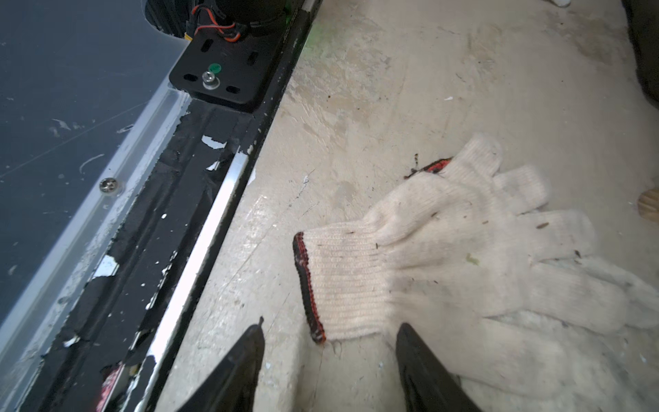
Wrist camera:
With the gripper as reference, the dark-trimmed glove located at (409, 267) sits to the right.
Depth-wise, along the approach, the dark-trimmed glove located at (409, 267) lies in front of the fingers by 6.0cm.
